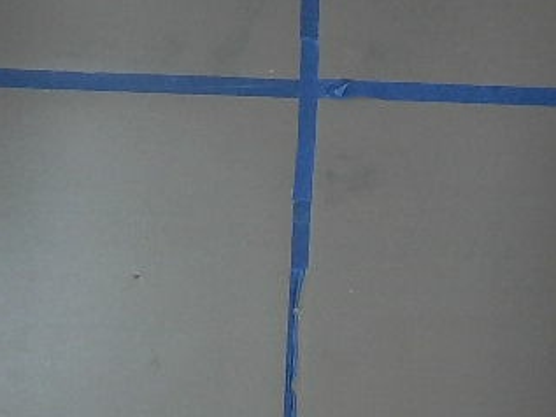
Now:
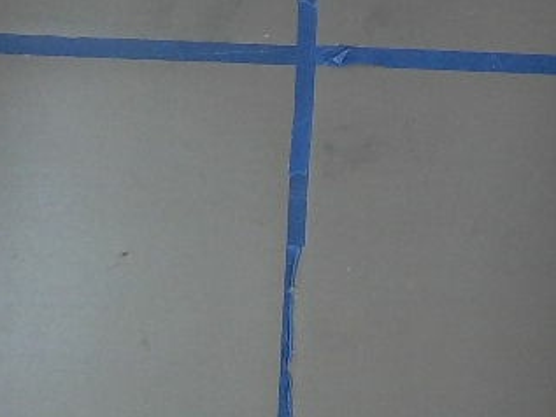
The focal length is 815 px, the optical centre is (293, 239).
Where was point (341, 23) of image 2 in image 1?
[341, 58]
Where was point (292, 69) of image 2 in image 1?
[295, 101]
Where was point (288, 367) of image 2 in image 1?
[292, 385]
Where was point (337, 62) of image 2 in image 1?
[338, 94]
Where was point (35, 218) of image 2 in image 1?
[52, 242]
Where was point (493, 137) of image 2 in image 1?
[486, 165]
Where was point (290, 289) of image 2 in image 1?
[294, 311]
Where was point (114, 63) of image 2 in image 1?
[128, 97]
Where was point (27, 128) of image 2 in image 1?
[45, 158]
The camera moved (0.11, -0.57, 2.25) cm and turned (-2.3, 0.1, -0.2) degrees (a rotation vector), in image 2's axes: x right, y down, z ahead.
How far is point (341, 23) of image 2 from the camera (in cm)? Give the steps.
Match in image 1: (341, 58)
Lens distortion: small
Without the rotation = (341, 58) rotated by (2.3, -0.1, 0.2) degrees = (341, 24)
Disparity in y = 24 - 23 = 1 px, too small to triangulate
Estimated depth ~ 41.2 cm
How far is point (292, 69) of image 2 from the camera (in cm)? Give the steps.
Match in image 1: (295, 101)
Lens distortion: small
Without the rotation = (295, 101) rotated by (2.3, -0.1, 0.2) degrees = (294, 67)
Disparity in x = 294 - 292 = 2 px, too small to triangulate
Estimated depth ~ 41.7 cm
